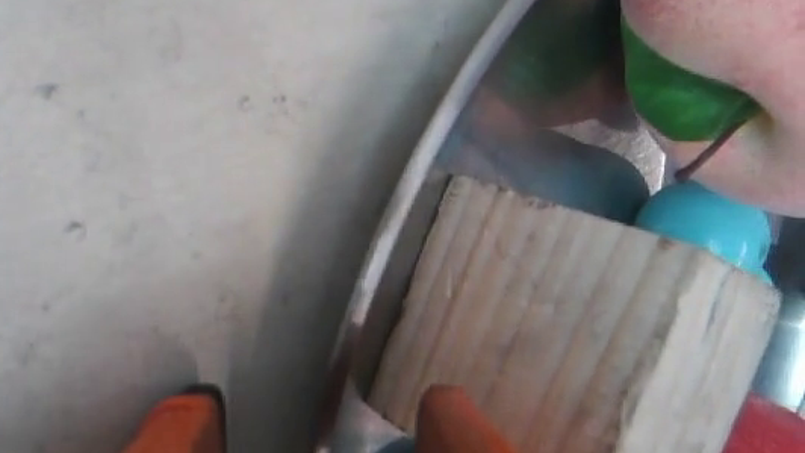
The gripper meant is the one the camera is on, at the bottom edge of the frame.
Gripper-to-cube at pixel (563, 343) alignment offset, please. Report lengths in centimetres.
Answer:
3.9 right, 1.3 up
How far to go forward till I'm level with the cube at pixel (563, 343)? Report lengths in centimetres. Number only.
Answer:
0.9
